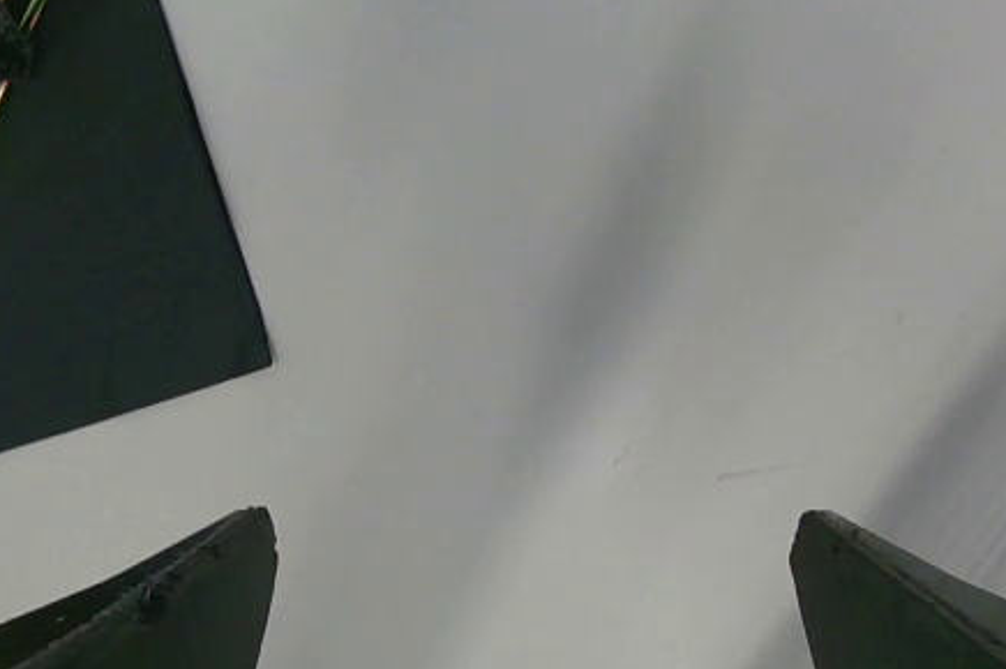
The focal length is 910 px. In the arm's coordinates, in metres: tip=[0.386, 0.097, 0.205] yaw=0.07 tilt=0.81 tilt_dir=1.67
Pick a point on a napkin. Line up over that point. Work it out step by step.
Napkin: pixel (65, 305)
Spot straight below the gripper: (557, 428)
Offset right in the picture: about -0.185 m
Offset up in the picture: about 0.047 m
Picture right, in the arm's axes = (cos(yaw), sin(yaw)) = (cos(0.07), sin(0.07)) = (0.998, 0.070)
Picture up, in the arm's axes = (-sin(yaw), cos(yaw)) = (-0.070, 0.998)
Move = offset right * picture right + offset up * picture up = -0.185 * (0.998, 0.070) + 0.047 * (-0.070, 0.998) = (-0.188, 0.034) m
New position = tip + move = (0.386, 0.097) + (-0.188, 0.034) = (0.198, 0.131) m
Length of the move = sqrt((-0.188)^2 + 0.034^2) = 0.191 m
Lined up already (within 0.02 m)? 0.191 >= 0.02, so no
